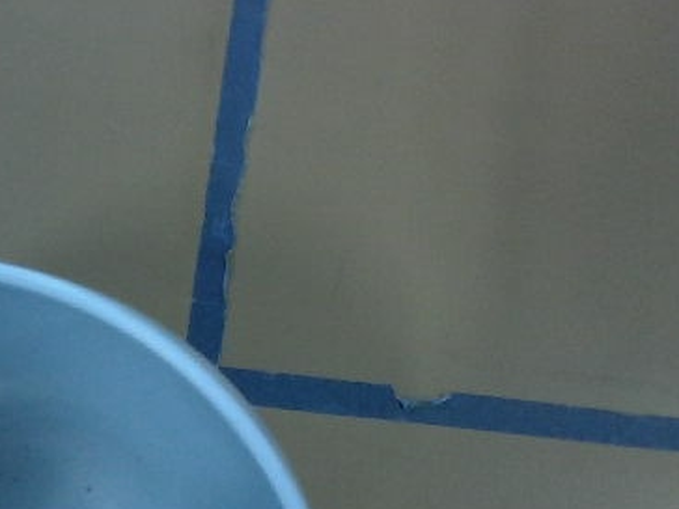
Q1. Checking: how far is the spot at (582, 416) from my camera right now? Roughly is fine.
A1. About 232 millimeters.

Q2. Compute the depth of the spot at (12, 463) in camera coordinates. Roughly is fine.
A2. About 188 millimeters.

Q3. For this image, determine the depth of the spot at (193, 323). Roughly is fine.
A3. About 213 millimeters.

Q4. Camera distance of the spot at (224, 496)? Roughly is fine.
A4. About 183 millimeters.

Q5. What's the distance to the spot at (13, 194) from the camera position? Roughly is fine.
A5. About 206 millimeters.

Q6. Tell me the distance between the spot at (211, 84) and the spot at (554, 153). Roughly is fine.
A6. About 91 millimeters.

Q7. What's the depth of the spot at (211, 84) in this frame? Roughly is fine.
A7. About 216 millimeters.

